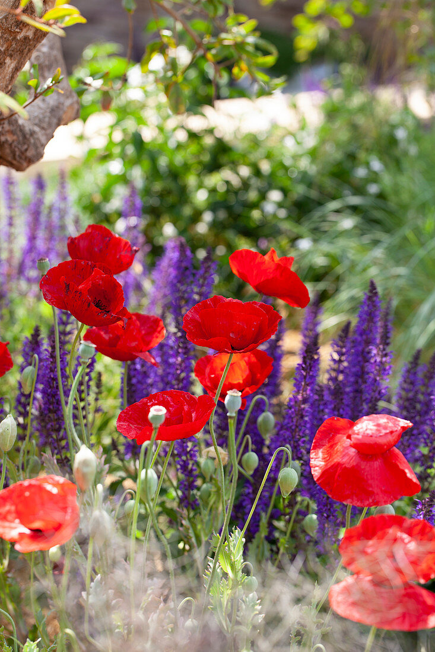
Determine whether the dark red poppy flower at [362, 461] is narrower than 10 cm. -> yes
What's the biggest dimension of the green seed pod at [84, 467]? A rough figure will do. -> 3 cm
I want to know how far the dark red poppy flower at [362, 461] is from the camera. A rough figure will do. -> 58 cm
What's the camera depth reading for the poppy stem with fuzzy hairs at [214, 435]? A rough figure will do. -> 64 cm
